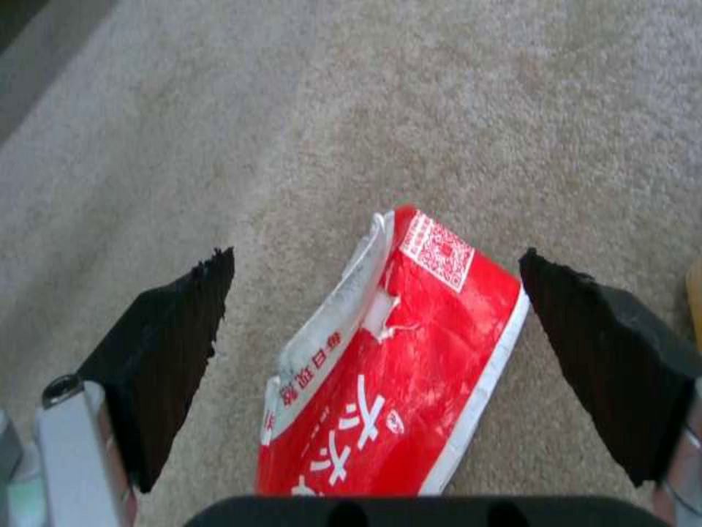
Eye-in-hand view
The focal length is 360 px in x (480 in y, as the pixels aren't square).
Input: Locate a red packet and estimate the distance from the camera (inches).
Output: (387,365), 6.7 inches
